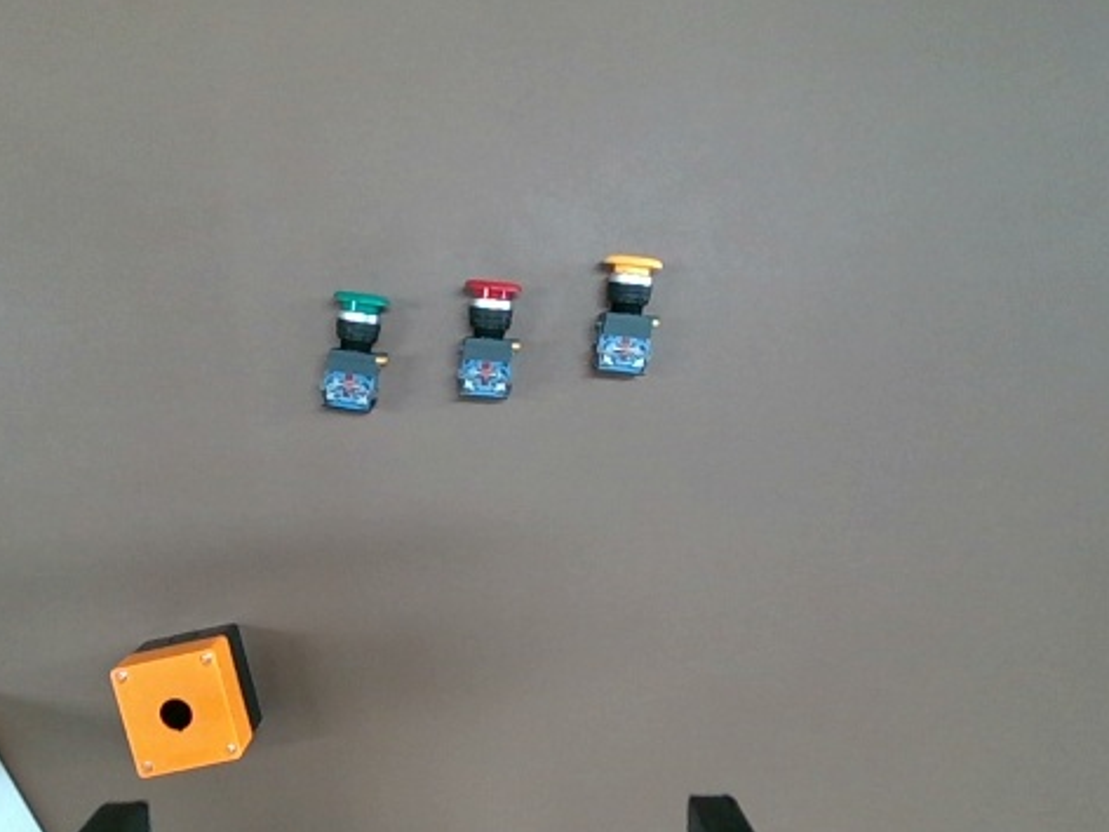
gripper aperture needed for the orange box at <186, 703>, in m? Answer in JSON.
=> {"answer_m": 0.089}
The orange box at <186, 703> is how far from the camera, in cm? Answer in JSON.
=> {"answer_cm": 61.2}
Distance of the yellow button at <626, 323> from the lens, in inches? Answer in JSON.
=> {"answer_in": 24.0}
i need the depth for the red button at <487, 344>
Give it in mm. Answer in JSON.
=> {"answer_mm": 607}
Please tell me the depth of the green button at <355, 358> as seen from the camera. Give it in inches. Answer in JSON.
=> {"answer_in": 24.0}
